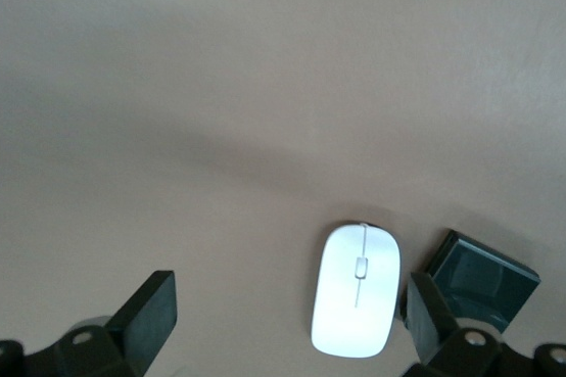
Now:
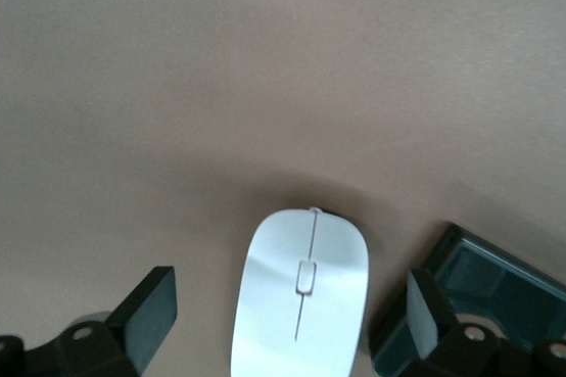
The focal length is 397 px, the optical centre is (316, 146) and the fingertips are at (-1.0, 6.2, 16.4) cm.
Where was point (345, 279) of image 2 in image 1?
[386, 268]
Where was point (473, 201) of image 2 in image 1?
[465, 215]
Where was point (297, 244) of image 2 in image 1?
[355, 247]
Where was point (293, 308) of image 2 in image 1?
[354, 287]
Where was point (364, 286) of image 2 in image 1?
[398, 273]
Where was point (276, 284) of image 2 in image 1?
[343, 272]
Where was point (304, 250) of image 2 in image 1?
[360, 250]
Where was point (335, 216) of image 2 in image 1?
[377, 228]
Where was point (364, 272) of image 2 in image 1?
[397, 263]
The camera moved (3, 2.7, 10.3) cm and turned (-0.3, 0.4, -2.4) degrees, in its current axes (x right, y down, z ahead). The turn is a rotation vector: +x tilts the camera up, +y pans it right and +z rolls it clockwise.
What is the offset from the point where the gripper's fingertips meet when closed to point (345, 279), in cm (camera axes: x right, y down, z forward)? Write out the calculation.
Same point in image 1: (386, 268)
Lens distortion: small
Corrected for the turn = (386, 268) rotated by (0.3, -0.4, 2.4) degrees = (378, 268)
Disparity in x = 378 - 345 = 33 px
Pixels from centre = 378 - 316 = 62 px
Depth = (focal length · move right - pixels from centre · move ahead) / disparity = (397 · 3 - 62 · 10.3) / 33 = (1191 - 638.6) / 33 = 552.4 / 33 = 16.7 cm
Right of the camera = (x - centre x) · depth / focal length = (345 - 316) · 16.7 / 397 = 1.2 cm
Down from the camera = (y - centre y) · depth / focal length = (279 - 146) · 16.7 / 397 = 5.6 cm
From the fingertips = (right, down, depth) - fingertips = (1.2, 5.6, 16.7) - (-1.0, 6.2, 16.4) = (2.2, -0.6, 0.3) cm
Between the fingers? maybe
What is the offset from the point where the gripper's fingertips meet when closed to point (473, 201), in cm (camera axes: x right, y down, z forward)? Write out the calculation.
Same point in image 1: (465, 215)
Lens distortion: small
Corrected for the turn = (465, 215) rotated by (0.3, -0.4, 2.4) degrees = (459, 219)
Disparity in y = 219 - 201 = 18 px
Pixels from centre = 219 - 146 = 73 px
Depth = (focal length · move down - pixels from centre · move ahead) / disparity = (397 · 2.7 - 73 · 10.3) / 18 = (1071.9 - 751.9) / 18 = 320 / 18 = 17.8 cm
Right of the camera = (x - centre x) · depth / focal length = (473 - 316) · 17.8 / 397 = 7.0 cm
Down from the camera = (y - centre y) · depth / focal length = (201 - 146) · 17.8 / 397 = 2.5 cm
From the fingertips = (right, down, depth) - fingertips = (7.0, 2.5, 17.8) - (-1.0, 6.2, 16.4) = (8.0, -3.7, 1.4) cm
Between the fingers? no
